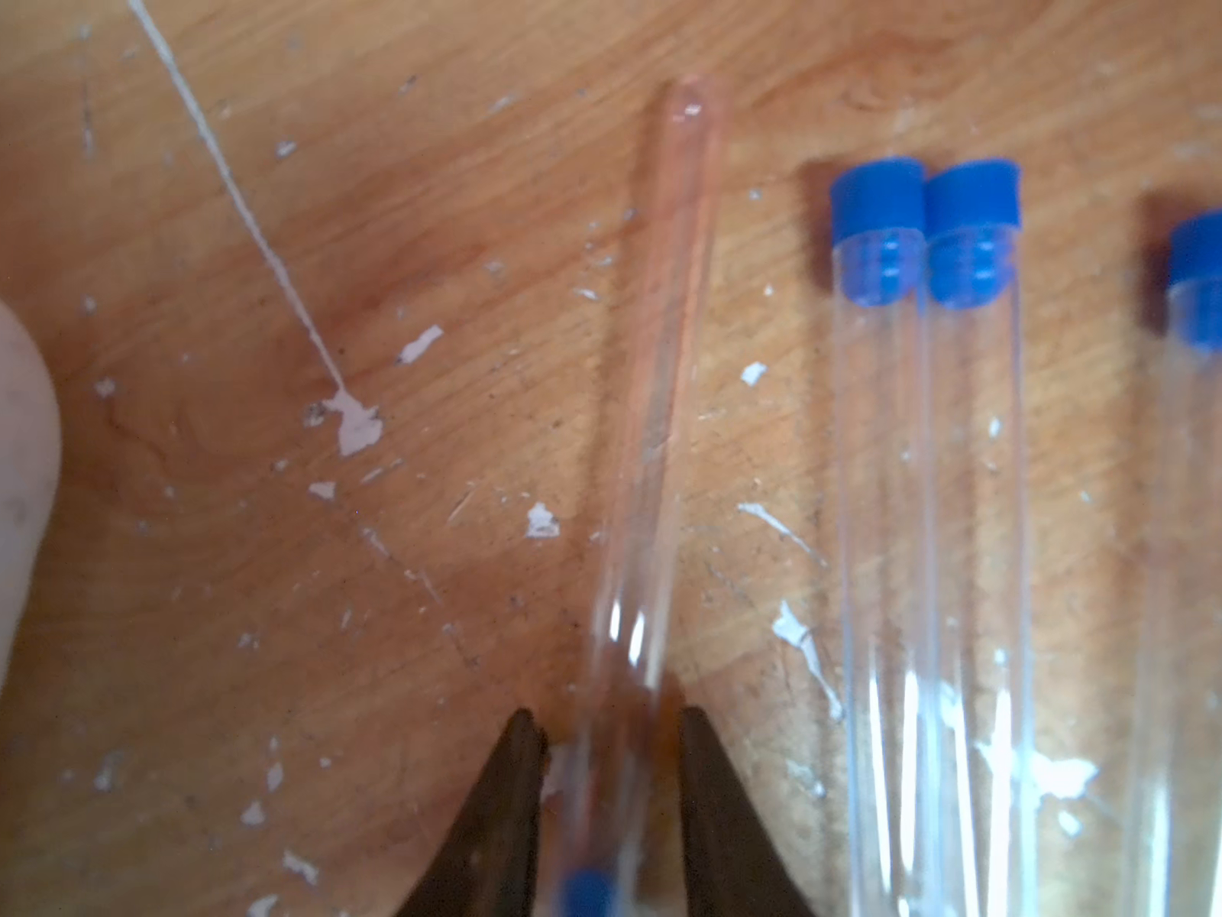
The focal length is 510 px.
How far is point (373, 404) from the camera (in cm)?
10.6
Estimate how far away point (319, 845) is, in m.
0.100
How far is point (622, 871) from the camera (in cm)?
9.6
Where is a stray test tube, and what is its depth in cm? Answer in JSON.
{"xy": [974, 212], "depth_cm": 9.0}
